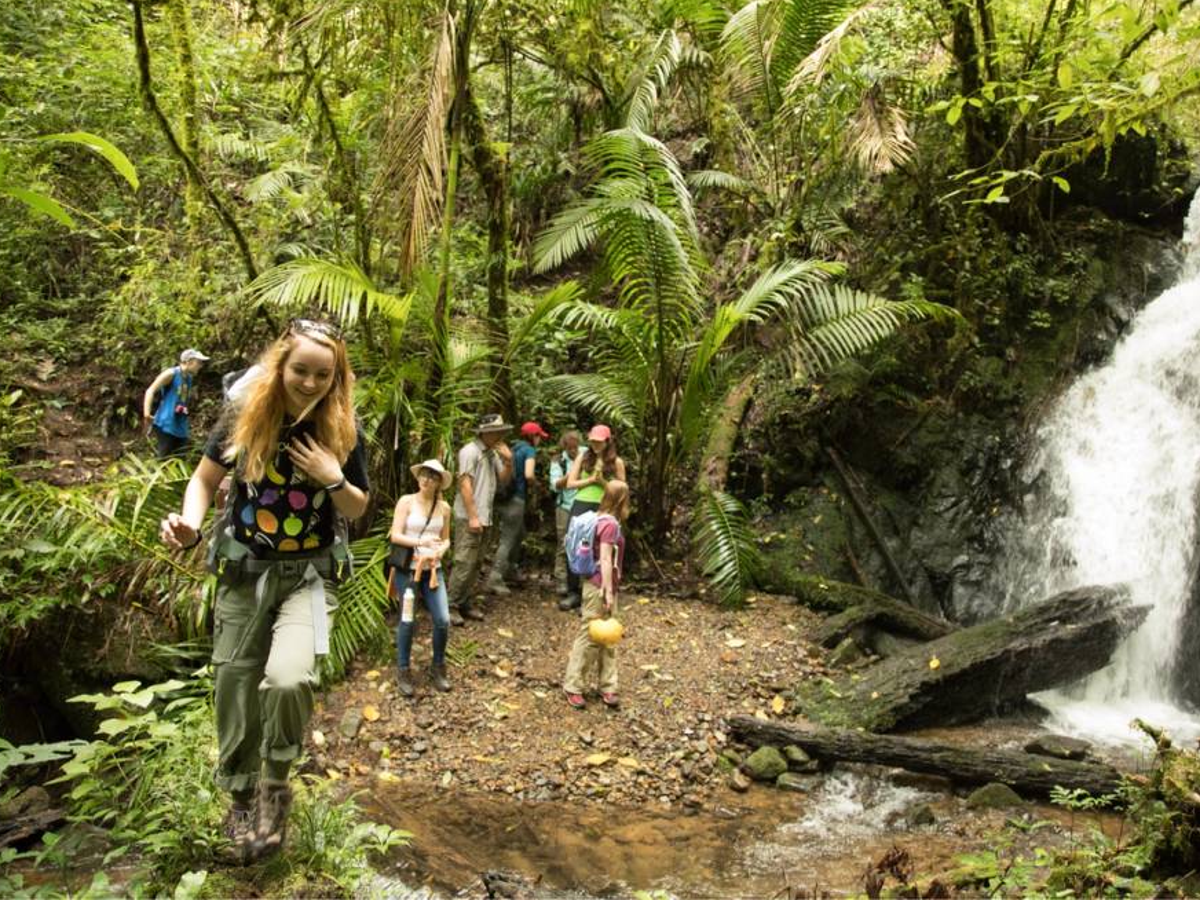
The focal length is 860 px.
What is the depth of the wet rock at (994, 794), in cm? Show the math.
Edge pixels: (965, 802), (1021, 800)
Real span ≈ 35.2 cm
Span in pixels = √((1021 - 965)² + (802 - 800)²) = 56 px
Distance from the camera = focal length × real span / span in pixels = 860 × 35.2 / 56 = 540.6 cm
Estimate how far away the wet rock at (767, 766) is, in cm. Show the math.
Edge pixels: (740, 765), (788, 766)
Real span ≈ 33.1 cm
Span in pixels = √((788 - 740)² + (766 - 765)²) = 48 px
Distance from the camera = focal length × real span / span in pixels = 860 × 33.1 / 48 = 593.0 cm
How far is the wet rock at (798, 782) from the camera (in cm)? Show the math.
Edge pixels: (776, 779), (820, 784)
Real span ≈ 29.8 cm
Span in pixels = √((820 - 776)² + (784 - 779)²) = 44 px
Distance from the camera = focal length × real span / span in pixels = 860 × 29.8 / 44 = 582.5 cm
